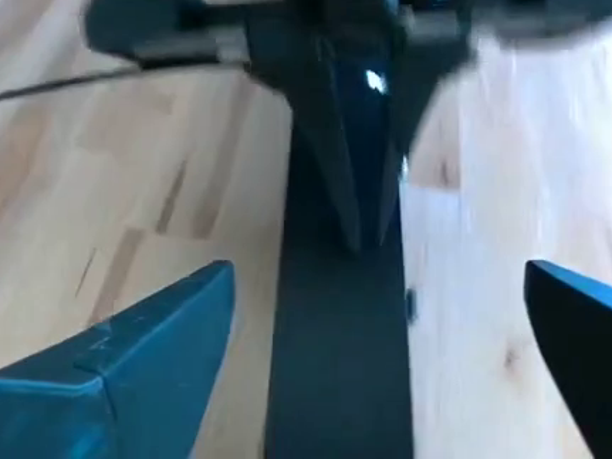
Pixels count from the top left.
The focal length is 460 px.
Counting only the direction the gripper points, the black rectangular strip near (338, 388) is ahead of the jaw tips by 0.057 m.
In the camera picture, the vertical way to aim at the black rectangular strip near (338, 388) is down.
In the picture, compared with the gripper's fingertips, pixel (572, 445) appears lower.
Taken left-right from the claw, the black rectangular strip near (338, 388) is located 0.012 m left.
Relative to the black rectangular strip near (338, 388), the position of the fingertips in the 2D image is higher.
